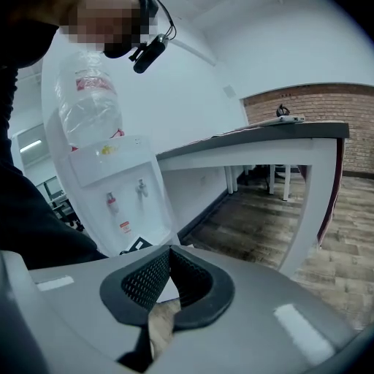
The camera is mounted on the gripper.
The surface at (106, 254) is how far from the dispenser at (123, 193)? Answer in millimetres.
My estimate is 213 mm.
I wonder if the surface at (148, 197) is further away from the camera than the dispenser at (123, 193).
Yep
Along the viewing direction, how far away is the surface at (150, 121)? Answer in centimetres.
Close to 63.8 cm.
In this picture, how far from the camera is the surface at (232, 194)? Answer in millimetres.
The surface at (232, 194) sits about 1467 mm away.
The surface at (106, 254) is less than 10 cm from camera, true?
Nope
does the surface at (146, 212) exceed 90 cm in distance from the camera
Nope
